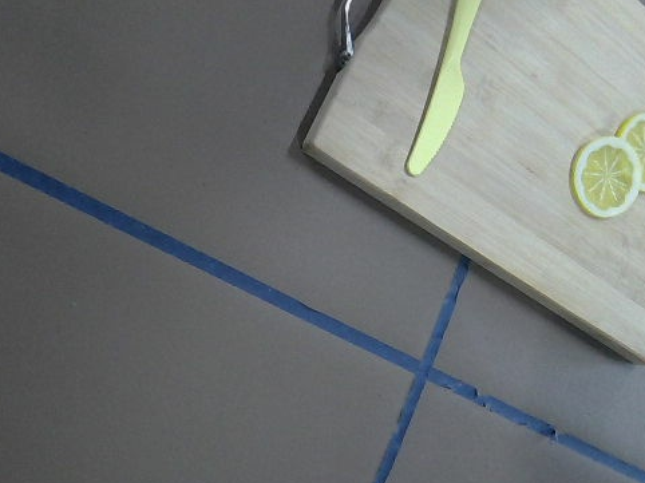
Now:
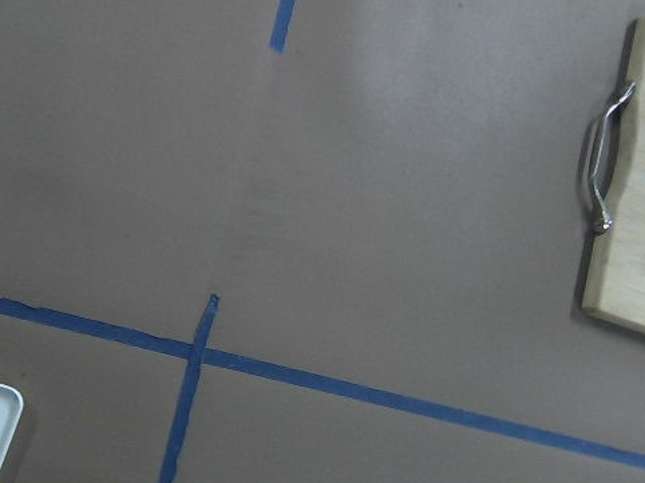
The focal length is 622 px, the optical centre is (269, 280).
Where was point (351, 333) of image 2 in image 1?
out of view
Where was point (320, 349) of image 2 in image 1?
out of view
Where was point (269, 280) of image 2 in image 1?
out of view
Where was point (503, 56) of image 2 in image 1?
out of view
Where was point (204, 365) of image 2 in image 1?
out of view
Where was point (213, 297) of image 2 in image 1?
out of view
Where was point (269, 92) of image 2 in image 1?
out of view
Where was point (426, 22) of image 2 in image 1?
out of view
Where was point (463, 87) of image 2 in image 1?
out of view
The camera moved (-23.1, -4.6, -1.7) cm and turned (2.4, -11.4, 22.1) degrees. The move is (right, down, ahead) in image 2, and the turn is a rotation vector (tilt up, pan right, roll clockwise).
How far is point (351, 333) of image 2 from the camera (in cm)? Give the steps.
In image 1: out of view, so can't triangulate
Depth by eye ≈ 37.2 cm
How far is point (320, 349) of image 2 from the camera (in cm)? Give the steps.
In image 1: out of view, so can't triangulate
Depth by eye ≈ 36.9 cm
